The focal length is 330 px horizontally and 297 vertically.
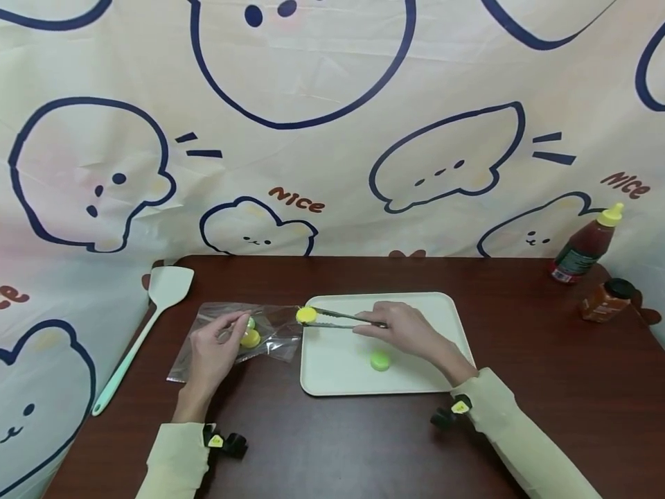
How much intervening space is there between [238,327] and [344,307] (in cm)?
18.7

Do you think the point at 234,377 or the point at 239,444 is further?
the point at 234,377

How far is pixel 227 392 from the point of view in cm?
55.0

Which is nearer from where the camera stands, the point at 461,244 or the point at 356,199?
the point at 356,199

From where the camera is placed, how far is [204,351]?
0.506m

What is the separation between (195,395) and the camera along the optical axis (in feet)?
1.585

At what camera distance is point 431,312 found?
0.634m

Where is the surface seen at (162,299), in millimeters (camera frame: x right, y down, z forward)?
(-347, 114, 685)

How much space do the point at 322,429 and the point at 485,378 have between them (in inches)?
10.15

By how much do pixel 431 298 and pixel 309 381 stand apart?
291mm

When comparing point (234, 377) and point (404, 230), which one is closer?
point (234, 377)

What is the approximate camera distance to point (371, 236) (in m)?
0.733

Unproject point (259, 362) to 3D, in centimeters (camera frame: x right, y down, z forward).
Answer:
(-12.8, 22.2, 58.7)

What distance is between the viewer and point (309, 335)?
62.4 cm

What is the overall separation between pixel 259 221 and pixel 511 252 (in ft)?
1.864

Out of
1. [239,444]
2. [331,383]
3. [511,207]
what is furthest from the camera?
[511,207]

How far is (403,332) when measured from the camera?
0.492 meters

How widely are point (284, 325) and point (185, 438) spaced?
249 millimetres

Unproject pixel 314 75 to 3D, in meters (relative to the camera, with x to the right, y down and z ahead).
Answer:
(-0.023, -0.250, 0.429)

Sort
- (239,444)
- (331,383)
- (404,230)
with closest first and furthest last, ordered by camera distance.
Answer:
(239,444) < (331,383) < (404,230)

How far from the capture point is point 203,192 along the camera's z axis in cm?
64.7

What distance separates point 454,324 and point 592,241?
321mm

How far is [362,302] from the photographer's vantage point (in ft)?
2.044
